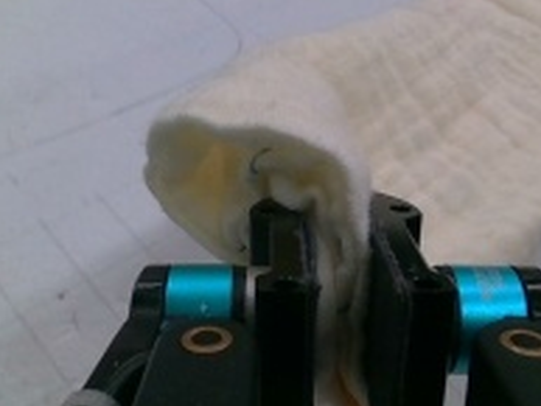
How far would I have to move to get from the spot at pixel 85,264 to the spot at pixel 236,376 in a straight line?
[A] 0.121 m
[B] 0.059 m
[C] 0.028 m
[A] 0.121 m
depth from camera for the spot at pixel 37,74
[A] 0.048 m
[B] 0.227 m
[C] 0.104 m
[B] 0.227 m
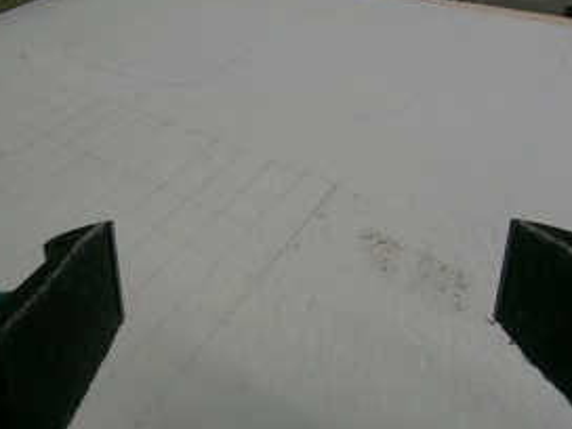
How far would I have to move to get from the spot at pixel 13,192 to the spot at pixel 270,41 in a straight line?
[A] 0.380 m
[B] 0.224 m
[B] 0.224 m
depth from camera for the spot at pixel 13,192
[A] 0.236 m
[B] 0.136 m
[A] 0.236 m
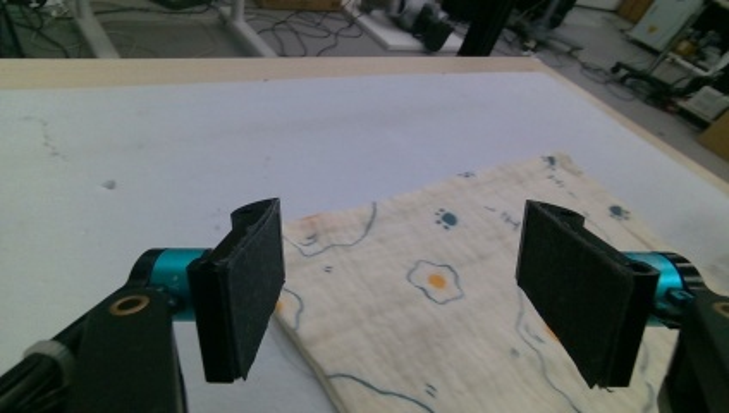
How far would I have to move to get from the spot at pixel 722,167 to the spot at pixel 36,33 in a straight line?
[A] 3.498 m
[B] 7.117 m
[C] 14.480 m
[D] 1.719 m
[A] 3.498 m
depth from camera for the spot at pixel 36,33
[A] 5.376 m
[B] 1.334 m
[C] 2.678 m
[B] 1.334 m
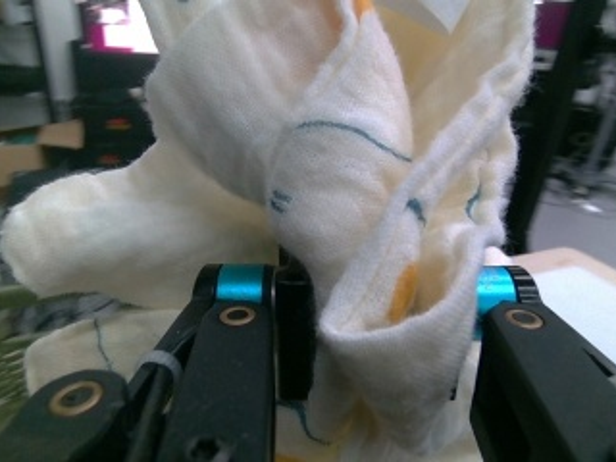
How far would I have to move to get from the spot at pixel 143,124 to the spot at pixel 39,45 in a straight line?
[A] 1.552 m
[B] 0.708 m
[B] 0.708 m
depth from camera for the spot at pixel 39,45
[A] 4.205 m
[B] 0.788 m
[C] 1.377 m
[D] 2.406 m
[D] 2.406 m
